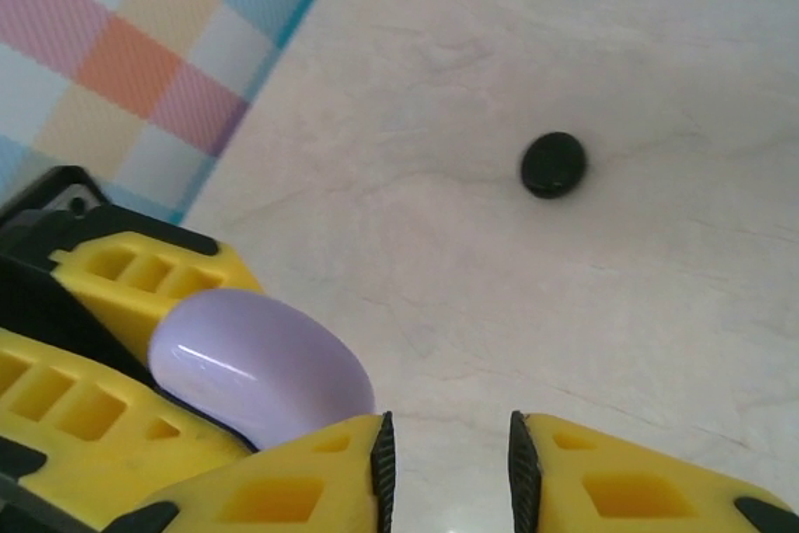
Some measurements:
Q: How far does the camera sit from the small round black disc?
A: The z-distance from the camera to the small round black disc is 379 millimeters.
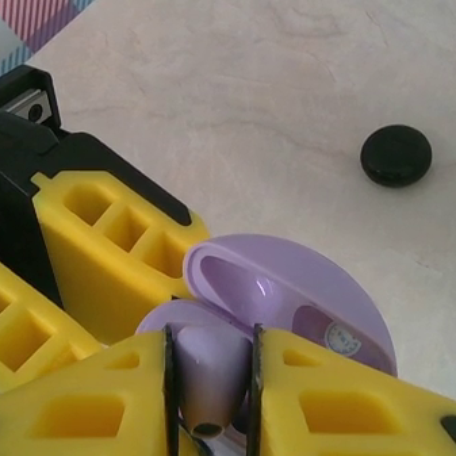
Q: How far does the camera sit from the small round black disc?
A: The z-distance from the camera to the small round black disc is 380 millimeters.
